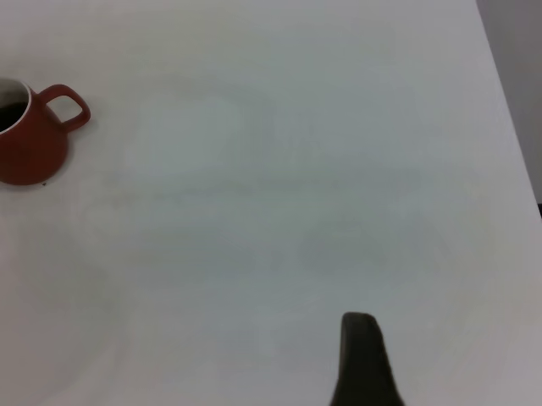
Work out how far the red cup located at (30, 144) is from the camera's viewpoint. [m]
approximately 0.529 m
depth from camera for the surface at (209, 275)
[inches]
approximately 20.2 in
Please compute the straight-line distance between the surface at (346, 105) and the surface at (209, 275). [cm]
approximately 26.3 cm
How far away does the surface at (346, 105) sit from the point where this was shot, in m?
approximately 0.613 m
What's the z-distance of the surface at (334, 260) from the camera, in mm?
approximately 518 mm
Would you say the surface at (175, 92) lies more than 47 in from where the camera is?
nope
